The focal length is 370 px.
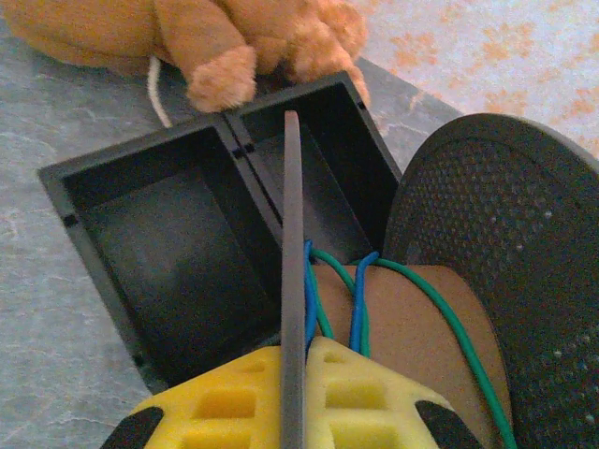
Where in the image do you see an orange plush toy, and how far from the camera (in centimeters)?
(216, 56), 24.7 centimeters

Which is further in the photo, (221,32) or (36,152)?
(36,152)

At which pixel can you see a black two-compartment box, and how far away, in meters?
(131, 158), 0.238 meters

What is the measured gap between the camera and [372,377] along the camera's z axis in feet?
0.235

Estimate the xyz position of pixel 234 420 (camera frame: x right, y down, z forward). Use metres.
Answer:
(-0.010, 0.032, 0.060)

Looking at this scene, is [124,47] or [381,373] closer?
[381,373]

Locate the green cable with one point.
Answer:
[441,303]

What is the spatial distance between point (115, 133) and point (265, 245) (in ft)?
0.525

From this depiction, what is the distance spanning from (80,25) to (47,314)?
198 mm

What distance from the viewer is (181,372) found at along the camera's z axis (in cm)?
27.8

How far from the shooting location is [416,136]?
17.17 inches

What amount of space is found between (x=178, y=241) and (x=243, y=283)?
6.5cm

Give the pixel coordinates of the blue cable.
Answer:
(358, 303)

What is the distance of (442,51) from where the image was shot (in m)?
0.408

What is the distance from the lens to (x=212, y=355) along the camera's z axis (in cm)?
29.0

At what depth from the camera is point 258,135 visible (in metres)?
0.330

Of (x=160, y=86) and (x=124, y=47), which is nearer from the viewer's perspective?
(x=124, y=47)

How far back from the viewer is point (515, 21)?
0.359m

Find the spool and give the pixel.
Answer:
(495, 280)

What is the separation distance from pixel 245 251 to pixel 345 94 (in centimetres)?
15.8

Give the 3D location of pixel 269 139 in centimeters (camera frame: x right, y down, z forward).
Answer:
(-2.5, -8.3, 35.6)

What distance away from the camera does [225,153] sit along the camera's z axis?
0.262 m
